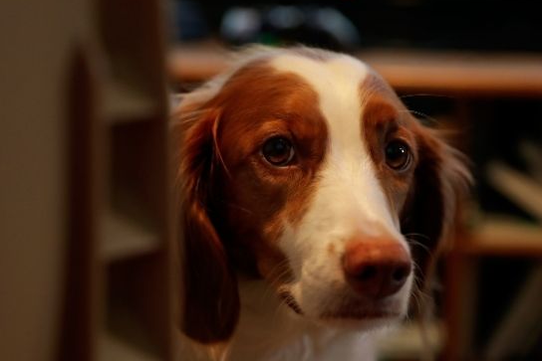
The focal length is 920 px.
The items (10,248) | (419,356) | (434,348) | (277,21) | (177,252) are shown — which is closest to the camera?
(10,248)

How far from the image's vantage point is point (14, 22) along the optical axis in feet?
1.49

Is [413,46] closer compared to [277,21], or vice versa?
[277,21]

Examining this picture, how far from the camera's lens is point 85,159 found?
494mm

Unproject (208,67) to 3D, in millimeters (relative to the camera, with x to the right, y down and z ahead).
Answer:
(-57, -104, 846)

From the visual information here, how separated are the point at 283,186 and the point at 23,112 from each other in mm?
202

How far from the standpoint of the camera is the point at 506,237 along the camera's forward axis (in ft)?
5.37

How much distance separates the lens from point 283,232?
625mm

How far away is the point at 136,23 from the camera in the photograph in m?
0.49

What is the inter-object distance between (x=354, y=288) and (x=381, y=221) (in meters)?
0.04

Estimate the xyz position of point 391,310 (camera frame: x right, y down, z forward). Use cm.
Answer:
(7, 8, 57)

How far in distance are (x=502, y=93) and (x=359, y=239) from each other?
3.21ft

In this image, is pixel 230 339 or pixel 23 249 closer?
pixel 23 249

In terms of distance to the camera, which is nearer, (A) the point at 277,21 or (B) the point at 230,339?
(B) the point at 230,339

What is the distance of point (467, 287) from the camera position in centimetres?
169

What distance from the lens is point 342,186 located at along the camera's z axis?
0.58 meters

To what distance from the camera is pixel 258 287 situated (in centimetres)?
66

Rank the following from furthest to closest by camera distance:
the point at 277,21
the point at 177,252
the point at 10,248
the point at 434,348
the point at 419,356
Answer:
the point at 434,348
the point at 419,356
the point at 277,21
the point at 177,252
the point at 10,248

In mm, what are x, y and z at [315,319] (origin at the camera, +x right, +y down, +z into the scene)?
(29, 91, 597)

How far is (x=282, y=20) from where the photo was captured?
1.07m

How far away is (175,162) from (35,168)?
11 cm

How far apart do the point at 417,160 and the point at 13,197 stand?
0.97 feet

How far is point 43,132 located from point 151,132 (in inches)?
2.4
